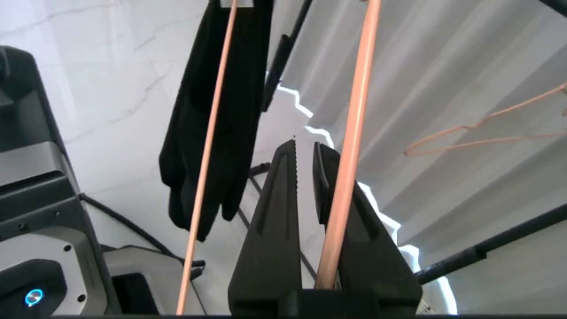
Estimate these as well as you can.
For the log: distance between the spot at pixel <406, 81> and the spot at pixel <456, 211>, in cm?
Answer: I get 57.2 centimetres.
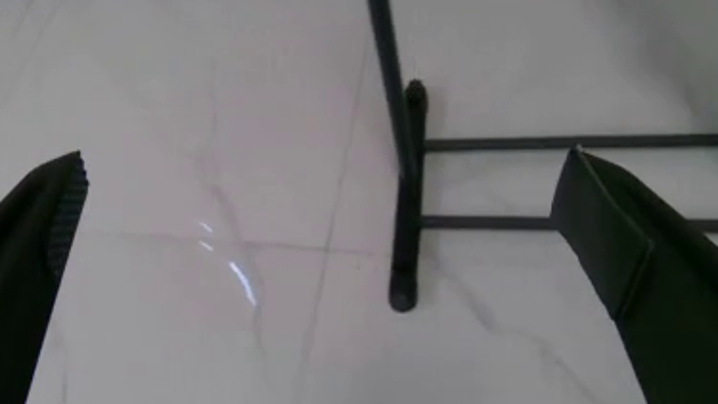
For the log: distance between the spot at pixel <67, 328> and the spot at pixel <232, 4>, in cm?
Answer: I get 72.7 centimetres.
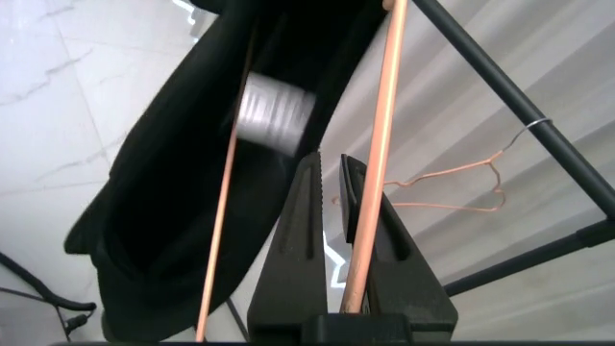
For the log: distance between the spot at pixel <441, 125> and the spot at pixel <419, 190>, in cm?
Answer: I get 24.6 centimetres.
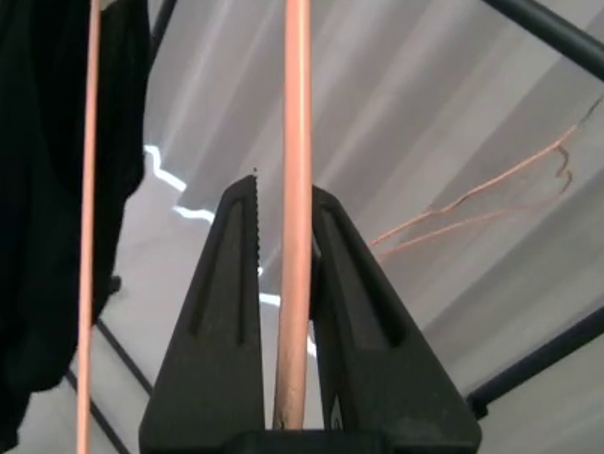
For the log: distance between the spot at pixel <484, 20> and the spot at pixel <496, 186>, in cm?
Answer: I get 34.7 centimetres.
